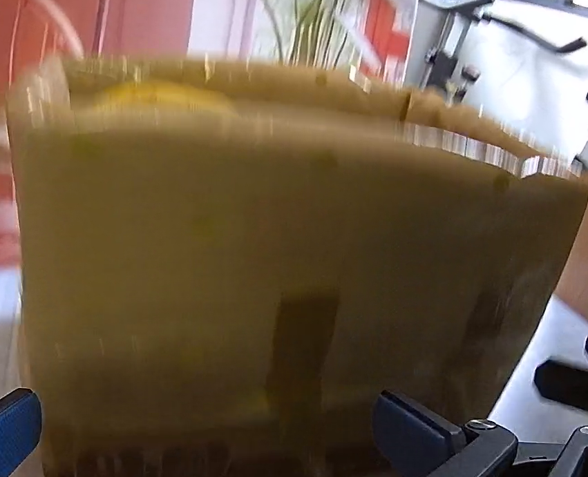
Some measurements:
The spot at pixel <471, 122> has a depth from the camera of 14.2 inches.
The spot at pixel <285, 15> has a depth from the camera of 24.6 inches.
The spot at pixel <534, 189> has a depth from the camera of 9.5 inches.
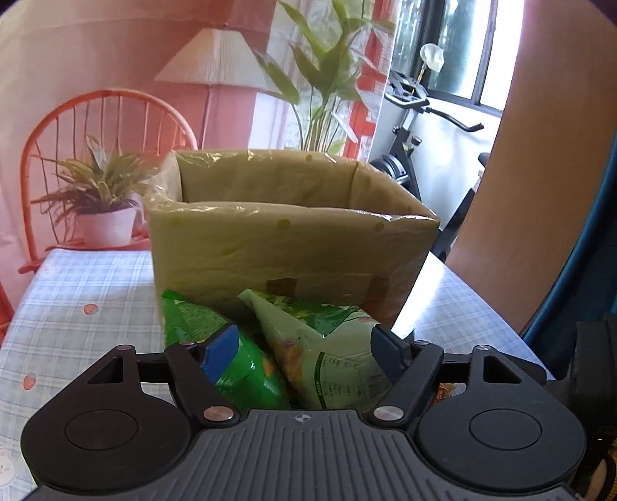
The spot at pixel <318, 452> has a depth from the camera of 1.9 inches.
The spot at pixel <343, 341> has a depth from the camera of 7.5 inches.
The spot at pixel <449, 92> has a depth from the camera of 56.2 inches.
